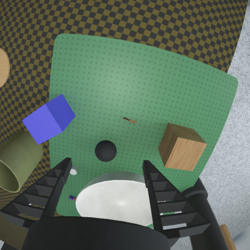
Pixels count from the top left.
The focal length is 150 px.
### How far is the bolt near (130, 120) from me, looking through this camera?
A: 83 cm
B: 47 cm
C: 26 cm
C

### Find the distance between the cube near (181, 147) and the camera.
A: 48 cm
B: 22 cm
B

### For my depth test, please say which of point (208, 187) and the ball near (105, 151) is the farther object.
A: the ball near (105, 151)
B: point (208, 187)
B

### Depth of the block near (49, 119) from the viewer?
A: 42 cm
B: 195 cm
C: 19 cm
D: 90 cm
C

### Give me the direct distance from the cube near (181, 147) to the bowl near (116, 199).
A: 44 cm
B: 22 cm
B

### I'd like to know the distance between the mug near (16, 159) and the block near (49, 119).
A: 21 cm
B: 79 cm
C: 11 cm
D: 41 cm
C

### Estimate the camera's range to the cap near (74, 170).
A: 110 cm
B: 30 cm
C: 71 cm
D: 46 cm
B

